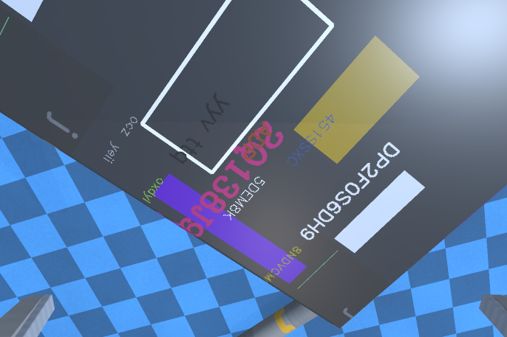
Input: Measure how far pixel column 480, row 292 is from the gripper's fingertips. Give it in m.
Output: ~0.076 m
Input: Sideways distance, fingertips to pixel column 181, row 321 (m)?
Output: Left by 0.026 m
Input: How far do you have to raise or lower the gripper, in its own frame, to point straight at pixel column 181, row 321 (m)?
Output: Down by 0.028 m
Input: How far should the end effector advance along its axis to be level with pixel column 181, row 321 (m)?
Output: ~0.024 m
